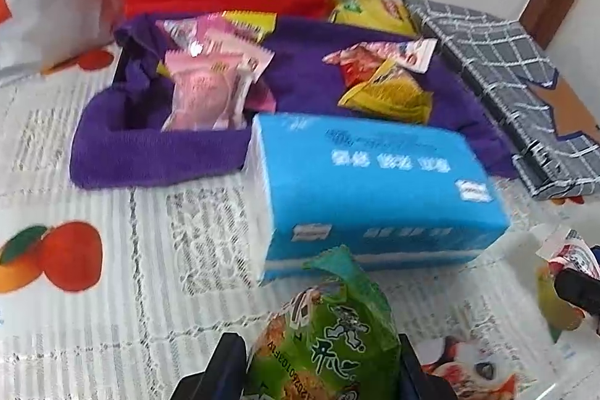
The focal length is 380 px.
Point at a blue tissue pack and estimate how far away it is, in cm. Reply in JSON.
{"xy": [404, 195], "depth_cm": 20.2}
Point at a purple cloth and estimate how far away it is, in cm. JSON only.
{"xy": [120, 142], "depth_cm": 20.8}
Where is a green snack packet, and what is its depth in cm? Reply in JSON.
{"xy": [321, 382], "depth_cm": 9.4}
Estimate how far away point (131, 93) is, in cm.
23.9
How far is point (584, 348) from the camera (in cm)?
24.2
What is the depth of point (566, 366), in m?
0.228
